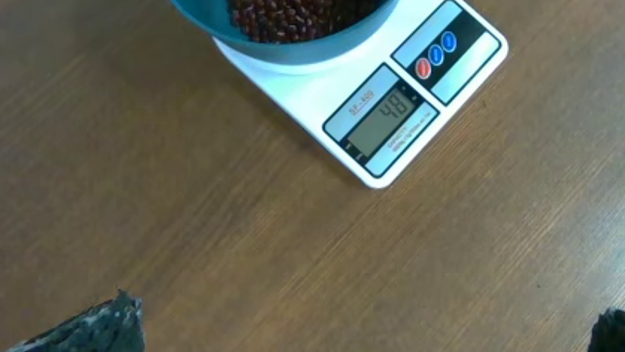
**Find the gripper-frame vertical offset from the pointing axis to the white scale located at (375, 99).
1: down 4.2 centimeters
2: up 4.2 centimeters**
1

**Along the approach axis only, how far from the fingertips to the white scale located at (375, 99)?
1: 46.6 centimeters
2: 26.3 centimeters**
2

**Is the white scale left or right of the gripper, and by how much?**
right 0.1 centimeters

